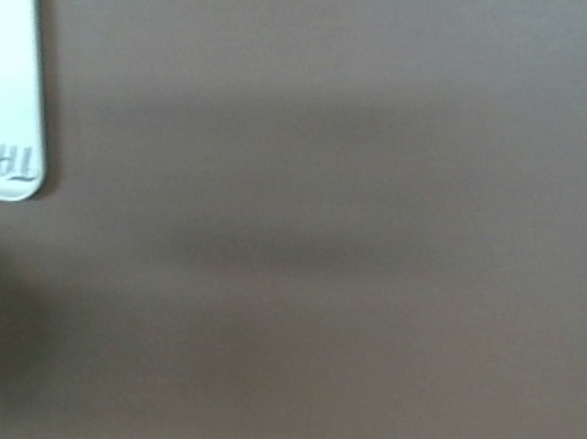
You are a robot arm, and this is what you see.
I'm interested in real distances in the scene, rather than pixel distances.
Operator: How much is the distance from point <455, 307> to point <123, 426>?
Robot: 34.6cm
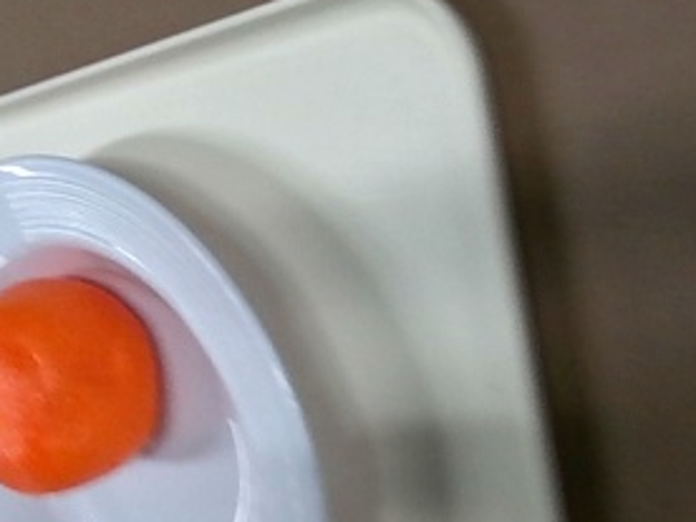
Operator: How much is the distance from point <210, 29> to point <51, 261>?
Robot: 10.9cm
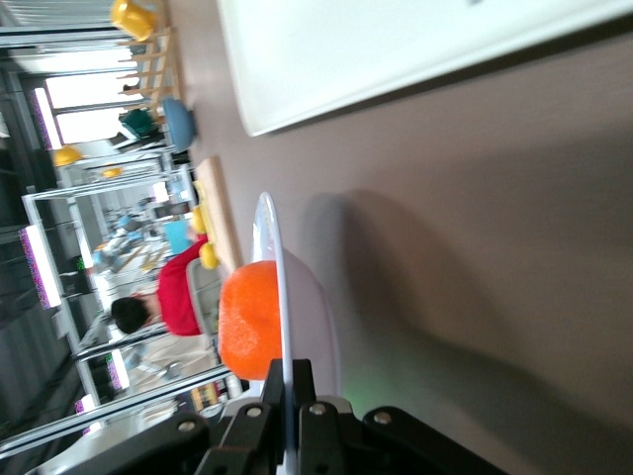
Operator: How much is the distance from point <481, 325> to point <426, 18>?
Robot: 11.3cm
